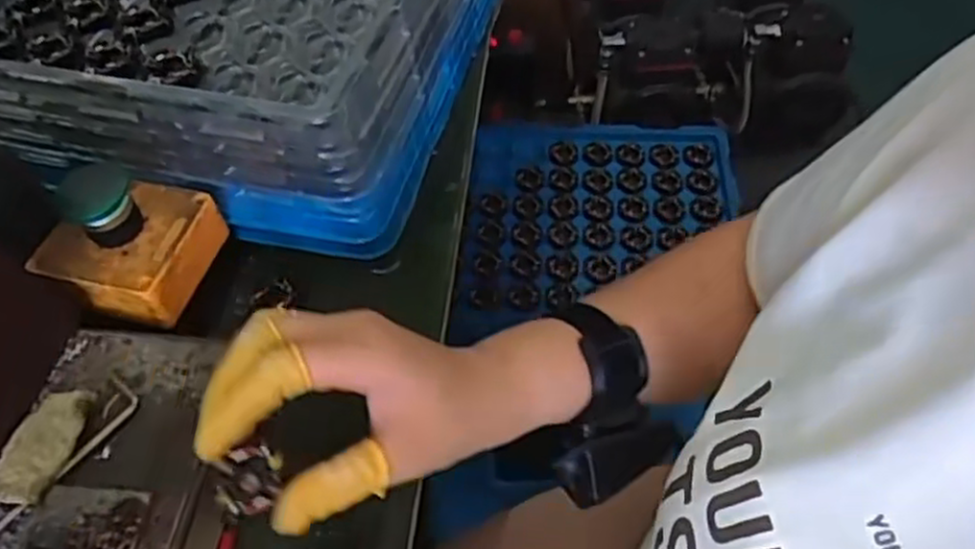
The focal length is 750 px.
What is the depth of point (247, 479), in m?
0.29
